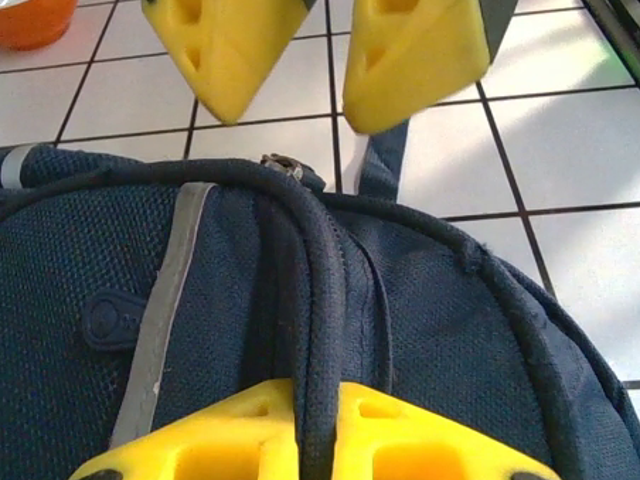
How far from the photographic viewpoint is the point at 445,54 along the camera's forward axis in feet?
0.409

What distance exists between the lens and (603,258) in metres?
0.289

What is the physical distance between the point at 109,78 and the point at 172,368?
388 mm

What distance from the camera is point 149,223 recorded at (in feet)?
0.414

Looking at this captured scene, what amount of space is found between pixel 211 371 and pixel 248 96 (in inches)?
3.33

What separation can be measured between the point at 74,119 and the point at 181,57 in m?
0.304

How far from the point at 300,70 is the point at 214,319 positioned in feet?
1.111

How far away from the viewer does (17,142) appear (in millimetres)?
396

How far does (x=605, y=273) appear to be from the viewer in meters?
0.283

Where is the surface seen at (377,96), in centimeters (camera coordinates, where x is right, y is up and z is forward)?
(1.3, 3.2, 12.6)

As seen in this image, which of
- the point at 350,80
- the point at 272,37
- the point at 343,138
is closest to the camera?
the point at 350,80

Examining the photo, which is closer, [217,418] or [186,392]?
[217,418]

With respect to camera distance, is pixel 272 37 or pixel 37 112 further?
pixel 37 112

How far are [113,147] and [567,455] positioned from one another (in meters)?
0.354

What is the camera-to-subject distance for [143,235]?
0.126m

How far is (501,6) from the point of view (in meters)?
0.138

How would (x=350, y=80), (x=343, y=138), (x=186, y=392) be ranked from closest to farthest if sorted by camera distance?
(x=186, y=392) → (x=350, y=80) → (x=343, y=138)

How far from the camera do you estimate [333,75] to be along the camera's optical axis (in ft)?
1.335

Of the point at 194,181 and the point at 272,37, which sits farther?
the point at 272,37

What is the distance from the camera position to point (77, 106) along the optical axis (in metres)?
0.415

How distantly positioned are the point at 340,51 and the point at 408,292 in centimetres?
34.6

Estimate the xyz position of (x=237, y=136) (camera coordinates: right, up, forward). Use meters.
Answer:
(-0.056, 0.070, 0.375)

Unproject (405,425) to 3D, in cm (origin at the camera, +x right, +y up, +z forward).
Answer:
(1.2, -2.5, 7.7)
